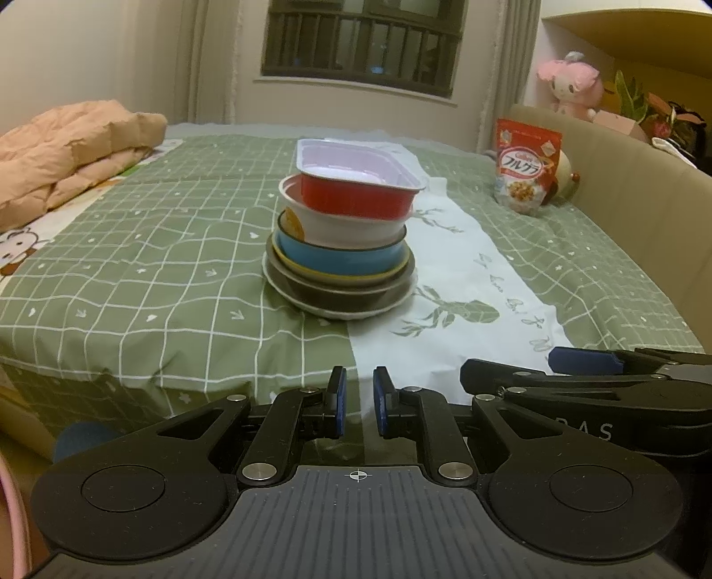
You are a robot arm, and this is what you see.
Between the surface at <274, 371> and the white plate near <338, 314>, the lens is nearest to the surface at <274, 371>.
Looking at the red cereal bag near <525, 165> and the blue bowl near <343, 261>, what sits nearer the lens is the blue bowl.
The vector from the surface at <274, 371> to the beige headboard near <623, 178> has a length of 41.2 inches.
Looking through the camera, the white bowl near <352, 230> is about 12.1 inches away.
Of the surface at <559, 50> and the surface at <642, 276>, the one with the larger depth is the surface at <559, 50>.
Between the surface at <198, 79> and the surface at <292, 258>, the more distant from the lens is the surface at <198, 79>.
